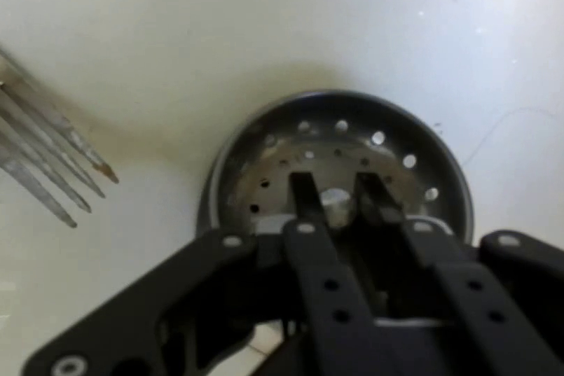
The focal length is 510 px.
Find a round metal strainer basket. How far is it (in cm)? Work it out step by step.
Position in the image: (329, 133)
Edges: (215, 161), (460, 168)
Apparent size = √((460 - 215)² + (168 - 161)²) = 245 px
True size ≈ 8.5 cm
Depth = focal length × true size / apparent size = 510 × 8.5 / 245 = 17.7 cm
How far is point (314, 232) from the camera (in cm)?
12.5
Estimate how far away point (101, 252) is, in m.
0.18
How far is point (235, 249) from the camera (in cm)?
11.6
